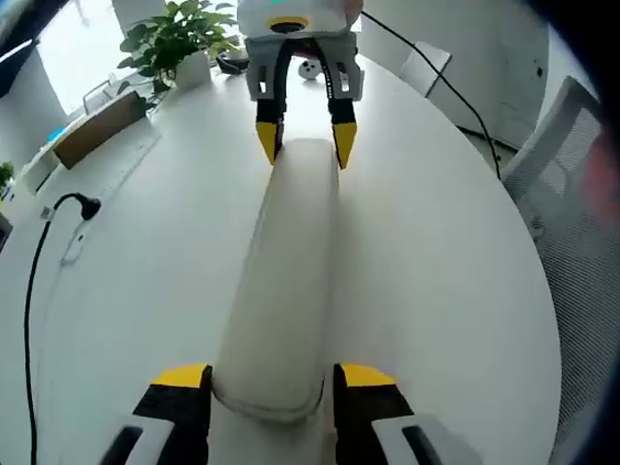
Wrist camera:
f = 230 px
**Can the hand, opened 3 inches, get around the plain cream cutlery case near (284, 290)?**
Yes.

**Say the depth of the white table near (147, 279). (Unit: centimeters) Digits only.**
18.6

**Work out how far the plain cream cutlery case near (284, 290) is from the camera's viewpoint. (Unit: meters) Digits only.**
0.119

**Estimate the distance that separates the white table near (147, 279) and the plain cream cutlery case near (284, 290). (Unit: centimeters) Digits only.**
14.1

